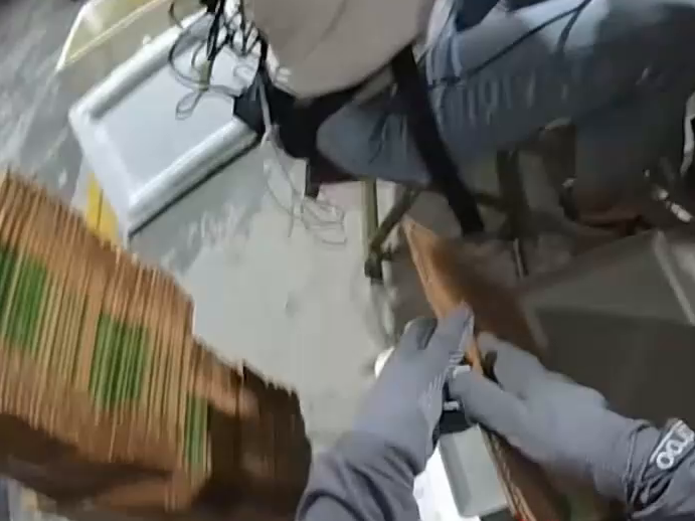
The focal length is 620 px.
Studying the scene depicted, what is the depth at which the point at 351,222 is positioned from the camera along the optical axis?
1.131 metres

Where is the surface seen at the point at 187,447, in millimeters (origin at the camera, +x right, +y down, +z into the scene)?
(-196, 209, 691)

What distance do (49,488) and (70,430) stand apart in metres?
0.250

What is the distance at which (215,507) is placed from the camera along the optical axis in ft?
2.477

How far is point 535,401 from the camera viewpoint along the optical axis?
37.9 cm

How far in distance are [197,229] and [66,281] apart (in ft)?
2.503

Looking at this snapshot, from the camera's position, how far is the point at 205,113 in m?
1.243

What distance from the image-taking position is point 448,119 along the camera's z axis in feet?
2.239

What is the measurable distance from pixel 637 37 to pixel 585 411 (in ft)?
1.316

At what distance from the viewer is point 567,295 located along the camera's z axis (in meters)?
0.649

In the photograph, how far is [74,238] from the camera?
57.4 centimetres

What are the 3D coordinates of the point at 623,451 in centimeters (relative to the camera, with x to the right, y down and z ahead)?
(16.3, 11.3, 33.1)

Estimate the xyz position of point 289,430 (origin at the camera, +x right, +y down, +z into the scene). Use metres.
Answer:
(-0.093, 0.255, 0.923)

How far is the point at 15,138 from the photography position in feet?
6.731

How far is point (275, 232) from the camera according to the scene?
1165 mm
